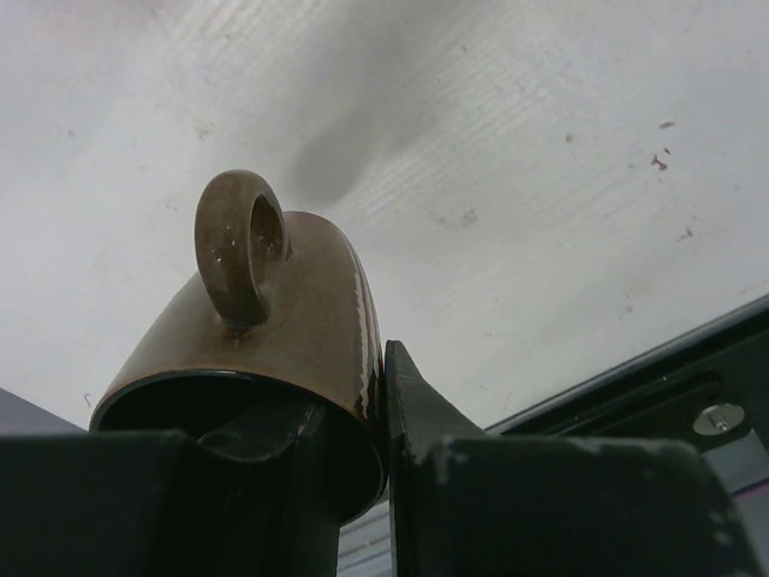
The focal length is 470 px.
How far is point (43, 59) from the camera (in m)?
0.176
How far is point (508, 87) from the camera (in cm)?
18.2
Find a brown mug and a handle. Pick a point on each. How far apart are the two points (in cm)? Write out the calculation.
Brown mug: pixel (273, 313), depth: about 10.2 cm
Handle: pixel (242, 237), depth: about 8.6 cm
Gap across the image: about 1.5 cm
Depth gap = 10.2 - 8.6 = 1.6 cm
Straight-line distance = sqrt(gap across the image^2 + depth gap^2) = sqrt(1.5^2 + 1.6^2) = 2.2 cm
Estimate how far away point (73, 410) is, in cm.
30.3
